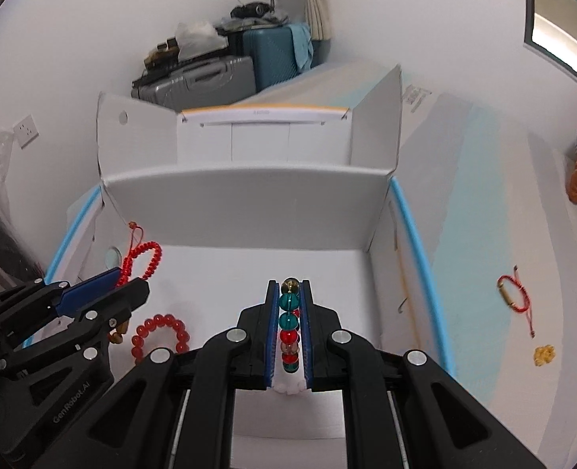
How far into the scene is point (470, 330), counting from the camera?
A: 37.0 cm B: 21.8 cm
B

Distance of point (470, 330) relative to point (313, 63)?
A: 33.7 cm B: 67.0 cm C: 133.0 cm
C

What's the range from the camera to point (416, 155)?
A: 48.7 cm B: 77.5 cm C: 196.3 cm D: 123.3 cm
A

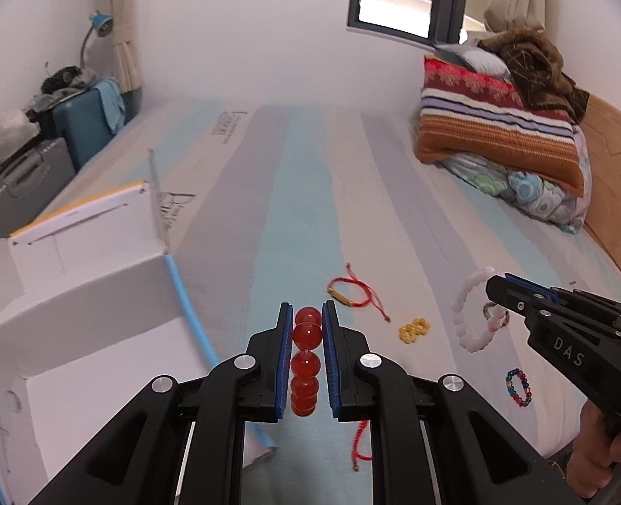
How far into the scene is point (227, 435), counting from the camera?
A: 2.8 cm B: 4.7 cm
B

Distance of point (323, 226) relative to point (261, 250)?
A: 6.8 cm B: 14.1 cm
B

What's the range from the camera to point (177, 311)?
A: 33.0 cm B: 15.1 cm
A

